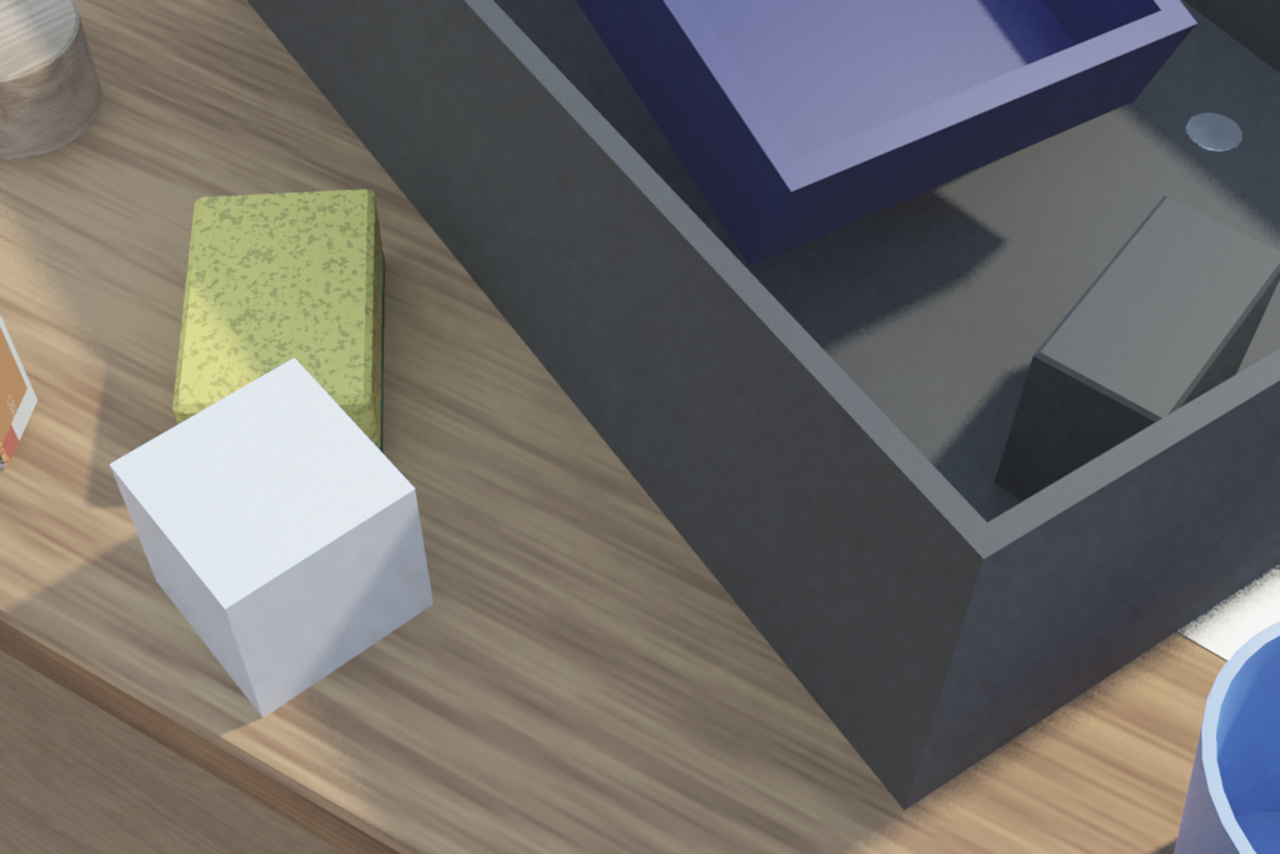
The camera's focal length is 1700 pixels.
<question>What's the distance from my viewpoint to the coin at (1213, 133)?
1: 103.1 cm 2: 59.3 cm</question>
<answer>2: 59.3 cm</answer>
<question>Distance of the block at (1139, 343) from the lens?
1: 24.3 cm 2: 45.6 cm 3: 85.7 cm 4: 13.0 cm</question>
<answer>2: 45.6 cm</answer>
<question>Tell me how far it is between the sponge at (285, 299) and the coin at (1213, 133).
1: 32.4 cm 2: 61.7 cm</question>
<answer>1: 32.4 cm</answer>
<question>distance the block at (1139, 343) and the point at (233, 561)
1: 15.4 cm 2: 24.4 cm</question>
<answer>2: 24.4 cm</answer>
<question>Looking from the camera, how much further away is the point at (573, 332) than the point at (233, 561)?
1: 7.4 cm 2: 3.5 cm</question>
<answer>1: 7.4 cm</answer>
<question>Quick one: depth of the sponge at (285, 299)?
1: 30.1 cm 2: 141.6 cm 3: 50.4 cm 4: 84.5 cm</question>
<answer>3: 50.4 cm</answer>
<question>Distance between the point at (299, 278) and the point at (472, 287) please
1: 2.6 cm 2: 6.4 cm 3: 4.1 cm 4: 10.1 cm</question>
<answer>2: 6.4 cm</answer>
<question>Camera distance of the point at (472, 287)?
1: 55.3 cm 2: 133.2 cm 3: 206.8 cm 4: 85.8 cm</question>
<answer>1: 55.3 cm</answer>
